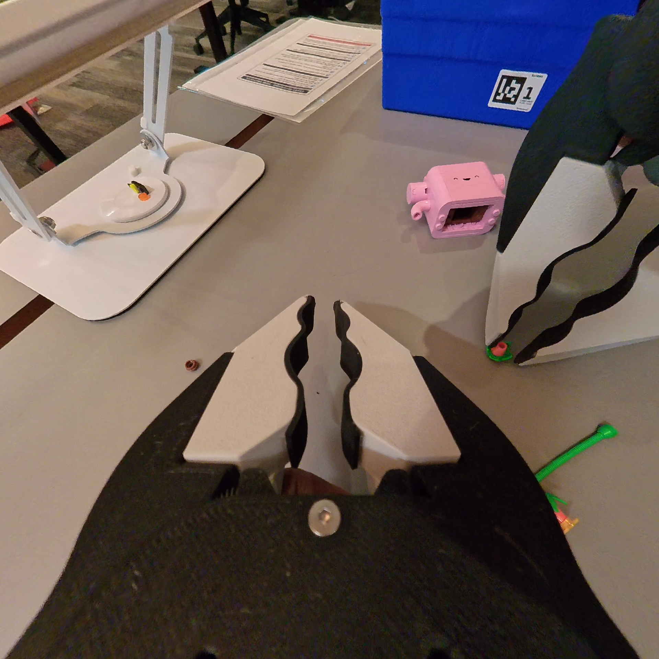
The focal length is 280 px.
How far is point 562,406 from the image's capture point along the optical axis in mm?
160

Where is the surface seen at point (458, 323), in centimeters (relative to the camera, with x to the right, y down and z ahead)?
(8.9, -0.4, 19.0)

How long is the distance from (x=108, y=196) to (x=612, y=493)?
0.426 metres

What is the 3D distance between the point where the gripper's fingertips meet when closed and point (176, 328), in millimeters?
124

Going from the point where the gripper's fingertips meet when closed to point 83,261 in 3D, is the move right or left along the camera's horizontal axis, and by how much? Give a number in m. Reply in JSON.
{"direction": "left", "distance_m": 0.209}

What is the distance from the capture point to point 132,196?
10.23 inches

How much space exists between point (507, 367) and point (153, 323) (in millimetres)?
246

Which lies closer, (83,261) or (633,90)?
(633,90)

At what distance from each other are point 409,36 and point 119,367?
1.260 feet

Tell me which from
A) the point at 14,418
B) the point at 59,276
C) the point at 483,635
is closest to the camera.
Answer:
the point at 483,635

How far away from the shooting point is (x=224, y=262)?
0.758ft

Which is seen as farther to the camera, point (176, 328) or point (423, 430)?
point (176, 328)

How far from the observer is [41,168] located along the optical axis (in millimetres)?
1529

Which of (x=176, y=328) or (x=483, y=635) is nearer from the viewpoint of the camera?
(x=483, y=635)

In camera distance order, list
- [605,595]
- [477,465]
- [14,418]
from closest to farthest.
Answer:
[477,465] → [605,595] → [14,418]

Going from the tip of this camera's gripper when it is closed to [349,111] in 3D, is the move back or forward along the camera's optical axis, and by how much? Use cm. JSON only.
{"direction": "forward", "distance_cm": 18.1}

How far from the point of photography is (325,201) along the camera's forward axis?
259 millimetres

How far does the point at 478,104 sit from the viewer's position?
0.945ft

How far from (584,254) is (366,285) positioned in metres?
0.167

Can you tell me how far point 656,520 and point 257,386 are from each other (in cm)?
20.0

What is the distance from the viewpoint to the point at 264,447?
0.066 m

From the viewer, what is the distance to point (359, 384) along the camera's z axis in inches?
3.30

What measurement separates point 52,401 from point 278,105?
390 millimetres

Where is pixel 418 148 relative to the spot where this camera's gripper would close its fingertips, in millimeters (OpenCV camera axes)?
(93, -175, 136)

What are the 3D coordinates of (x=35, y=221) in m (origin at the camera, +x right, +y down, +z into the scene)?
(-0.217, -0.080, 0.205)

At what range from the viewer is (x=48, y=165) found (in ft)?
4.994

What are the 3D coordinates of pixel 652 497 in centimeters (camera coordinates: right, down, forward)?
(16.0, 8.3, 13.7)
